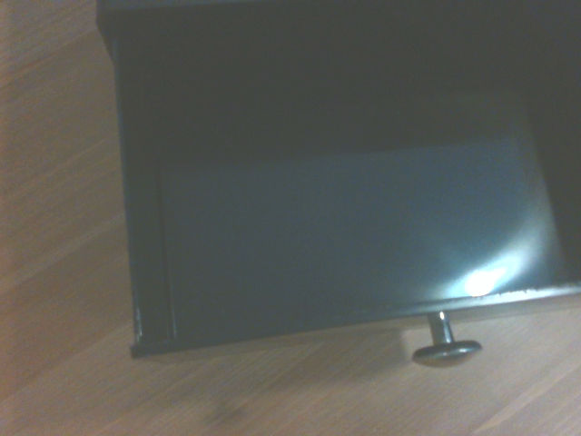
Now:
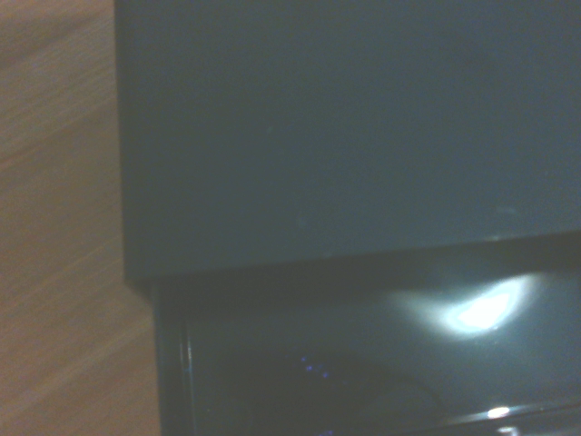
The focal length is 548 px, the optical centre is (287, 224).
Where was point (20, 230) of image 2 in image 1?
[35, 126]
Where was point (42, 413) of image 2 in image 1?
[53, 277]
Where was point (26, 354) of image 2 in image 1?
[40, 229]
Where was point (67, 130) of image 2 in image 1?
[76, 43]
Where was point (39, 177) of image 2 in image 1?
[51, 82]
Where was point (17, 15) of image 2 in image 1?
out of view
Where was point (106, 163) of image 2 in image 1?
[110, 70]
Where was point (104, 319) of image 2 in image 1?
[108, 200]
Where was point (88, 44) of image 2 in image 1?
out of view
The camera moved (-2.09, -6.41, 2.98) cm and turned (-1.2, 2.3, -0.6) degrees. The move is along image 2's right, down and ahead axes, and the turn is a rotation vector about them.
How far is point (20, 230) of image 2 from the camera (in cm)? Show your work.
Match in image 1: (35, 126)
Lens distortion: small
Corrected for the turn = (35, 126) rotated by (1.2, -2.3, 0.6) degrees = (8, 109)
Disparity in y = 109 - 230 = -121 px
Pixels from centre = 109 - 224 = -115 px
Depth = (focal length * move down - pixels from centre * move ahead) / disparity = (548 * (-6.41) - (-115) * 2.98) / (-121) = (-3512.68 - (-342.7)) / (-121) = -3169.98 / (-121) = 26.2 cm
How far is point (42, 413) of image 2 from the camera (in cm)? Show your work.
Match in image 1: (53, 277)
Lens distortion: small
Corrected for the turn = (53, 277) rotated by (1.2, -2.3, 0.6) degrees = (26, 264)
Disparity in y = 264 - 413 = -149 px
Pixels from centre = 264 - 224 = 40 px
Depth = (focal length * move down - pixels from centre * move ahead) / disparity = (548 * (-6.41) - 40 * 2.98) / (-149) = (-3512.68 - 119.2) / (-149) = -3631.88 / (-149) = 24.4 cm
